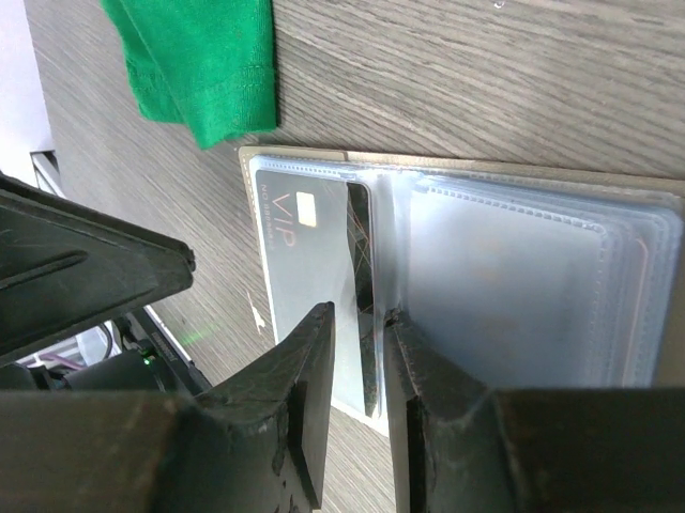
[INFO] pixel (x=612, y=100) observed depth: 89 millimeters.
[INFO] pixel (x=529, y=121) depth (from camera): 103 millimeters.
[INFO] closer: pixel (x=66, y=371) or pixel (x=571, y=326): Pixel (x=571, y=326).
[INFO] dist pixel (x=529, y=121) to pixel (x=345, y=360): 103 millimeters.
